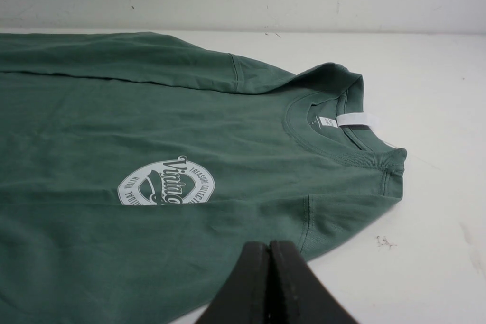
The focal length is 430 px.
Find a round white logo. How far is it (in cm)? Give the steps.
Position in the image: (172, 182)
Endpoints: (121, 182), (212, 178)
Size in the image = sqrt((212 - 121)^2 + (182 - 178)^2) = 91 px
True size: about 8.1 cm
Depth = focal length * true size / size in the image = 430 * 8.1 / 91 = 38.3 cm
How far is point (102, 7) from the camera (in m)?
0.732
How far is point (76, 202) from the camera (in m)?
0.365
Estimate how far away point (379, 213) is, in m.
0.363
